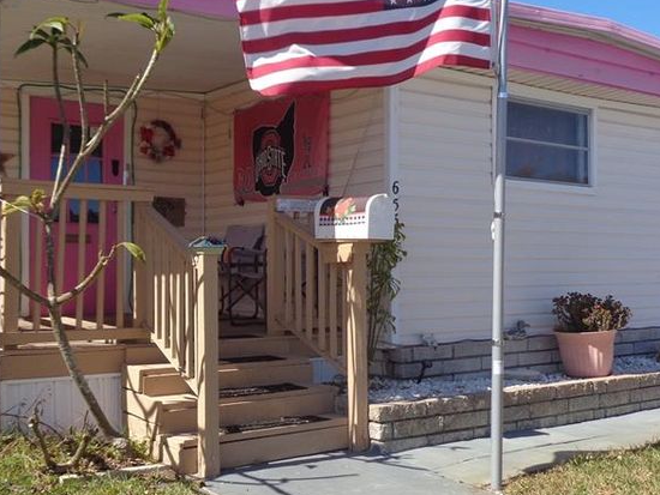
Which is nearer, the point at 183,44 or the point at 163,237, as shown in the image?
the point at 163,237

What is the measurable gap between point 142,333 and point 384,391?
182cm

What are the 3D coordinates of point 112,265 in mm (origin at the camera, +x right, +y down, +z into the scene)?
(-1810, 150, 6784)

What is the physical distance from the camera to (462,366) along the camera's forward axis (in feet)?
22.5

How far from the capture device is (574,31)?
7.17 meters

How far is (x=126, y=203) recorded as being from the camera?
5.43 meters

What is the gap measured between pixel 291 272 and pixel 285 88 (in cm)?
167

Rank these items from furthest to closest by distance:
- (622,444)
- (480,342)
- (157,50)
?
(480,342) > (622,444) > (157,50)

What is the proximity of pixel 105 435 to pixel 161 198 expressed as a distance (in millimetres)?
3581

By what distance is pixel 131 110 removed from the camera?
7.82m

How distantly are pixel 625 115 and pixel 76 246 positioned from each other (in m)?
5.52

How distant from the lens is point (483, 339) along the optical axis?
7127 millimetres

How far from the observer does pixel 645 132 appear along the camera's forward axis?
28.3 feet

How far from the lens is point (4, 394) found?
4951mm

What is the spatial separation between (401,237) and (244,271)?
5.49 ft

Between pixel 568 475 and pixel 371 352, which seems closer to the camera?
pixel 568 475

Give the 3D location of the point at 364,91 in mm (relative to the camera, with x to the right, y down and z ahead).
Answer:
(268, -1237, 6583)

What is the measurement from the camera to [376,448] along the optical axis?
526 cm

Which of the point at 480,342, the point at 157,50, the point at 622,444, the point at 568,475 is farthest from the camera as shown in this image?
the point at 480,342

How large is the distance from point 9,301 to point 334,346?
6.86ft

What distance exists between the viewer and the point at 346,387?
569cm

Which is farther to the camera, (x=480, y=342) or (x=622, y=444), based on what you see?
(x=480, y=342)

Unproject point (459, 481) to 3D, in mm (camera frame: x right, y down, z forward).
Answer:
(733, 1333, 4704)
